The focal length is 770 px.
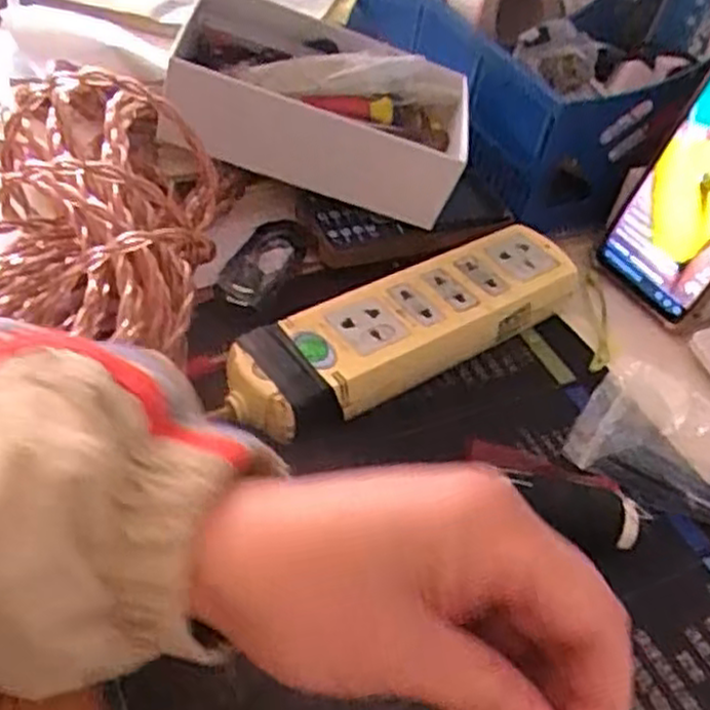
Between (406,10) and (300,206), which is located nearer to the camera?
(300,206)

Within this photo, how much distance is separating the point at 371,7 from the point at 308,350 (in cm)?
35.8

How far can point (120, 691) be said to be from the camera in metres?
0.284

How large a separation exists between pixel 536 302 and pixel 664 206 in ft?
0.359

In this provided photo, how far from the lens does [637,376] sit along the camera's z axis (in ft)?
1.329

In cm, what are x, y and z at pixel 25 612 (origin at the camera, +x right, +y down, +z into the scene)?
(-8.1, 6.3, 19.1)

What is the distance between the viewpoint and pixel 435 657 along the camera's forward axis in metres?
0.202

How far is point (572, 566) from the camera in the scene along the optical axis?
200 mm

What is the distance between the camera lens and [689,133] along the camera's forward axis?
44.7cm

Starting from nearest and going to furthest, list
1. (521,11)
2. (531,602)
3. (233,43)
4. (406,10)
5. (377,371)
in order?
(531,602)
(377,371)
(233,43)
(521,11)
(406,10)

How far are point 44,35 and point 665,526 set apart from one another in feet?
1.482

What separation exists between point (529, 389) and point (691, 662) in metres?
0.160

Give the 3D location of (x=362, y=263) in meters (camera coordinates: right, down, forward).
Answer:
(0.005, -0.054, 0.459)

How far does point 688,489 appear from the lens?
0.371 m

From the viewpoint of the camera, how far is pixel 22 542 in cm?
19.0

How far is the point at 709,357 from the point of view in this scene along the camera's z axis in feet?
1.449

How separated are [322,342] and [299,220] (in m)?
0.115

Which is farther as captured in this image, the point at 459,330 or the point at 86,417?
the point at 459,330

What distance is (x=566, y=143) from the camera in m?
0.467

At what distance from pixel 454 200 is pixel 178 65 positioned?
175 mm

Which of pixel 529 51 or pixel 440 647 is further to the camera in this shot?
pixel 529 51

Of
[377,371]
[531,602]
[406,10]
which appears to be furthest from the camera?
[406,10]

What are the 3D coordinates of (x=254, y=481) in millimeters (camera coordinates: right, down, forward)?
(-28, 36, 219)
